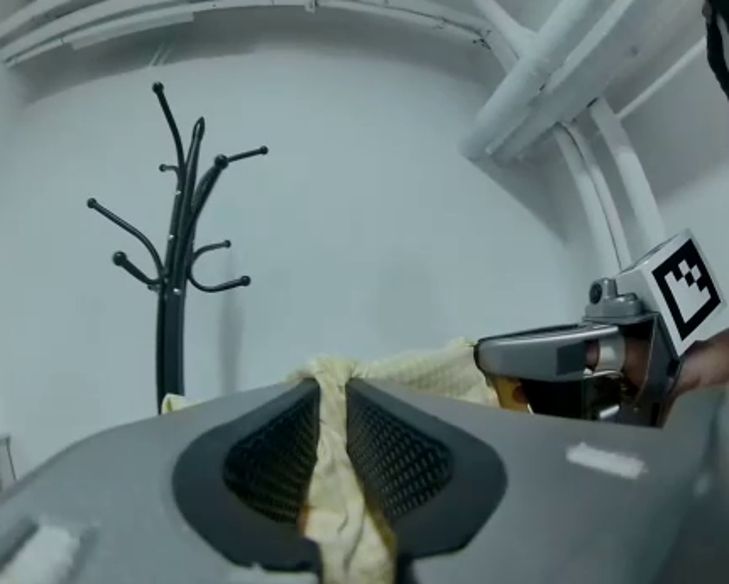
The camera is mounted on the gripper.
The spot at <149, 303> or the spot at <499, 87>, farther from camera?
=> The farther one is the spot at <499, 87>.
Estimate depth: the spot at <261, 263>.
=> The spot at <261, 263> sits about 790 mm away.
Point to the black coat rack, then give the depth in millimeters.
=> <175, 286>, 363 mm
